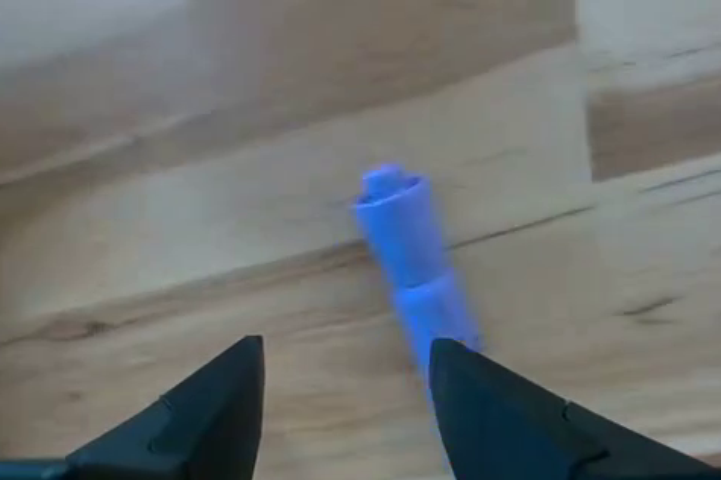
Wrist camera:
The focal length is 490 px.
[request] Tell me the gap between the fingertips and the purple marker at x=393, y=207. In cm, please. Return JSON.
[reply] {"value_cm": 3.7}
